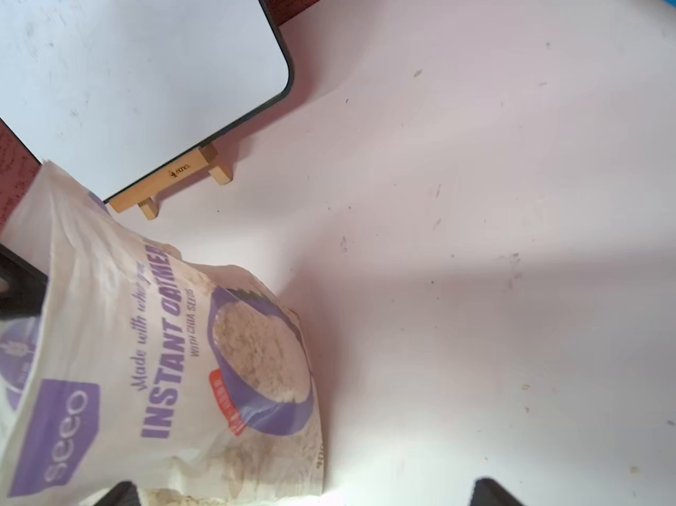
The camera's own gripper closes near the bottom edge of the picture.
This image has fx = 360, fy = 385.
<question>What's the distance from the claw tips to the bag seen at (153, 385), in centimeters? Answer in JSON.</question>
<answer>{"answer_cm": 7.6}</answer>
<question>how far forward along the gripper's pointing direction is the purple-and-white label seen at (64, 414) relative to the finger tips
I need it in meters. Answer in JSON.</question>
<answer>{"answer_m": 0.025}</answer>
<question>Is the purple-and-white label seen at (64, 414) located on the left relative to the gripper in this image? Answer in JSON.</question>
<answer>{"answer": true}</answer>
